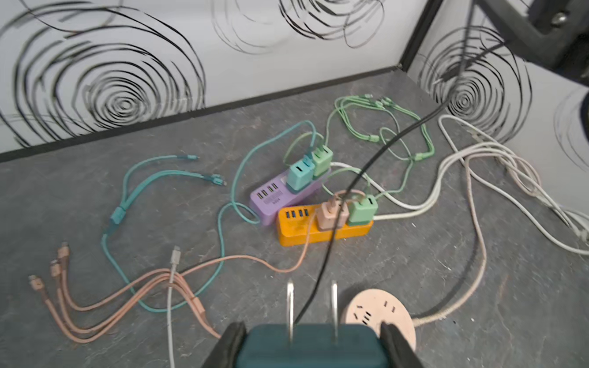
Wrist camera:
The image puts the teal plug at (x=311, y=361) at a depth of 0.08 metres.
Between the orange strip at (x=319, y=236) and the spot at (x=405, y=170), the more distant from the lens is the spot at (x=405, y=170).
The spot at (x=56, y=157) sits 0.50 metres from the camera.
